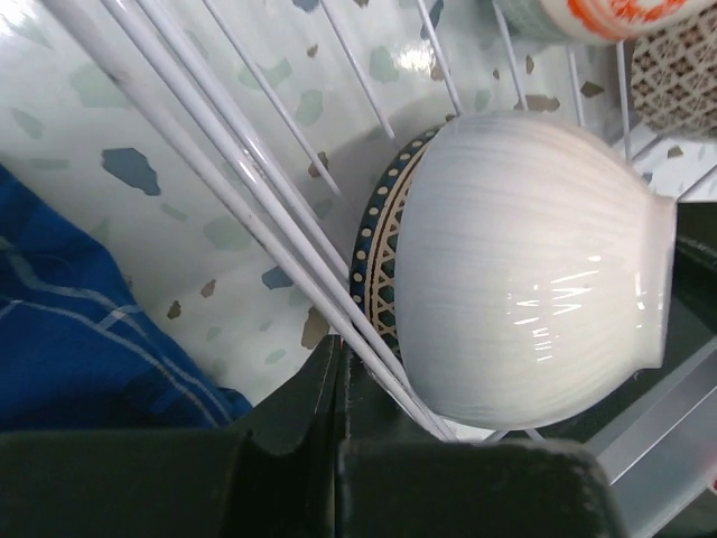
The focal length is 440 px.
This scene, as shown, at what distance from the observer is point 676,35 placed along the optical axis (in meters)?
0.18

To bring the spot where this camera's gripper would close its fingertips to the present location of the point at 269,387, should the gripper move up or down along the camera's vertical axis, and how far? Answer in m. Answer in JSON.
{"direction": "down", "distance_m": 0.035}

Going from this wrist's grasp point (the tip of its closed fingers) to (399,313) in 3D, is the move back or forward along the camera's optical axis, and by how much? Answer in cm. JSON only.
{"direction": "back", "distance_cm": 1.9}

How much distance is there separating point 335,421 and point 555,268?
6.8 centimetres

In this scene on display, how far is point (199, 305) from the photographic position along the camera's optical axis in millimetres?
187

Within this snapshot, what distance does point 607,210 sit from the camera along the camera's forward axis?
113 millimetres

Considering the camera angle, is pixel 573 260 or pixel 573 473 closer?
pixel 573 473

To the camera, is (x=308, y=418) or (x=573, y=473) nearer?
(x=573, y=473)

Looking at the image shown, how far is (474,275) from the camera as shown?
11.3 cm

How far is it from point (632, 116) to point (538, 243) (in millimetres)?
198

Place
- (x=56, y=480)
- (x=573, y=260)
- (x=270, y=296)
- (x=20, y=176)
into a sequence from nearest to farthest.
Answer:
(x=56, y=480) < (x=573, y=260) < (x=20, y=176) < (x=270, y=296)

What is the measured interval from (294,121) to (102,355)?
108 mm

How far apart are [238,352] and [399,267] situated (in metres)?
0.11

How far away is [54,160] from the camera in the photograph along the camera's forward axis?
0.464 ft

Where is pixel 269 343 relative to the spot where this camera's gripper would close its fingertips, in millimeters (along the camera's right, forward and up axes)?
(-39, 64, -10)

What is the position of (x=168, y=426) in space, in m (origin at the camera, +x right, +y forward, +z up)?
(-0.049, 0.108, -0.038)

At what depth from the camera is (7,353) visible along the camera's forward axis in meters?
0.10

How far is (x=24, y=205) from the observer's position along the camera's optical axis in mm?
129

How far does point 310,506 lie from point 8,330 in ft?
0.32

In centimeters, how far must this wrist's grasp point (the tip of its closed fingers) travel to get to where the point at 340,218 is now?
7.0

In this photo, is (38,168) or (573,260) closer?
(573,260)

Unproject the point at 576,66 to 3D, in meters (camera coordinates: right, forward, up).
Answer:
(0.108, 0.221, 0.105)

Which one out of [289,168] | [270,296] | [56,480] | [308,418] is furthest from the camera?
[270,296]

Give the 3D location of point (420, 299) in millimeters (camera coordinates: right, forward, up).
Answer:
(15, 122, -8)

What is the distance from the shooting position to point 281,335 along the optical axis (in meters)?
0.21

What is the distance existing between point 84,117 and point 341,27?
0.09 metres

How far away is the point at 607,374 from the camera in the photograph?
4.82 inches
